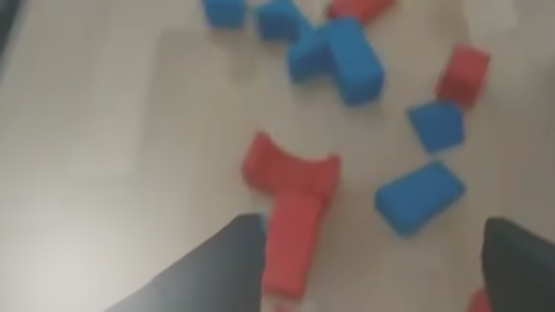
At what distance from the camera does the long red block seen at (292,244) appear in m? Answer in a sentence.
The estimated depth of the long red block seen at (292,244) from the camera is 0.311 m.
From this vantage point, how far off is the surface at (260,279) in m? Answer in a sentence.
The distance from the camera to the surface at (260,279) comes out to 0.100 m.
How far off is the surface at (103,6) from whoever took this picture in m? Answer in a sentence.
From where the picture was taken, the surface at (103,6) is about 0.452 m away.
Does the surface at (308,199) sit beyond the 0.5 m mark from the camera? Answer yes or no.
no
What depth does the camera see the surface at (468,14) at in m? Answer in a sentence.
The camera is separated from the surface at (468,14) by 0.430 m.
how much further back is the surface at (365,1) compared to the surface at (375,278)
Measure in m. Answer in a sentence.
Behind the surface at (375,278), at a greater camera distance, sits the surface at (365,1), by 0.092 m.
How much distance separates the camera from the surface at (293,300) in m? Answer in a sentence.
From the viewpoint of this photo, the surface at (293,300) is 0.319 m away.
